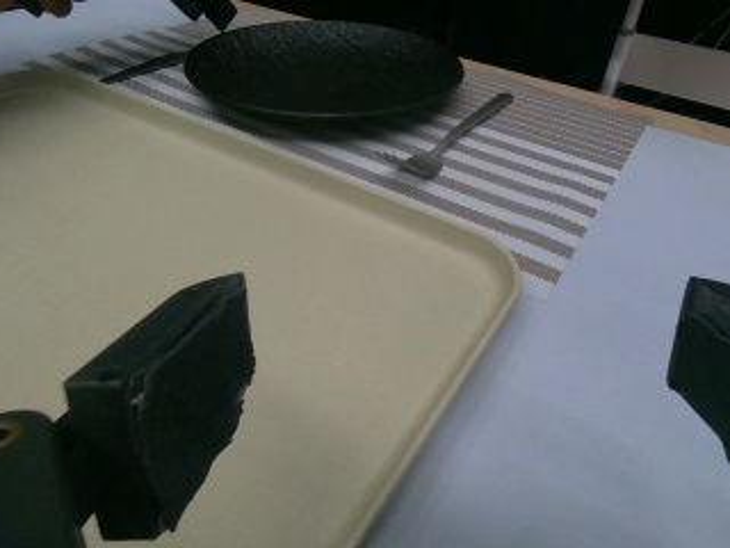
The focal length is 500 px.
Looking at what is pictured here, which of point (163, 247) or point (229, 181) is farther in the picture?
point (229, 181)

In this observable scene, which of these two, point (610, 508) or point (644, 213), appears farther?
point (644, 213)

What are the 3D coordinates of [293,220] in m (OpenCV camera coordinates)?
(-0.036, -0.027, 0.259)

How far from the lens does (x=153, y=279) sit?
0.23 metres

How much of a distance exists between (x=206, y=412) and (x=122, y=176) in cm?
24.9

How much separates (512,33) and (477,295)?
215.4 cm

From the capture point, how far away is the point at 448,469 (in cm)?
16.1

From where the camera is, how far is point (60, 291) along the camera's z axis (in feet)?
0.72

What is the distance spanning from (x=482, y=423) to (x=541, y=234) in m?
0.12

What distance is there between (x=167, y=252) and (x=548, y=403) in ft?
0.59

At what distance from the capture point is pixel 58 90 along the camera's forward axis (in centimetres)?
36.5

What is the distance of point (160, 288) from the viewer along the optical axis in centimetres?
22.1

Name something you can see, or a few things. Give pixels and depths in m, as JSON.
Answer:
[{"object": "tray", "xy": [99, 229], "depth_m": 0.252}, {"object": "plate", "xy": [327, 69], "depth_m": 0.406}]

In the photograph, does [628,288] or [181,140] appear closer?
[628,288]

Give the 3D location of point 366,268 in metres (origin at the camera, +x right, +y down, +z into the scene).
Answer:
(0.001, -0.003, 0.231)

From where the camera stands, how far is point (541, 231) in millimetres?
259

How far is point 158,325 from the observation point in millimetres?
73

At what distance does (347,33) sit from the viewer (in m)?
0.45
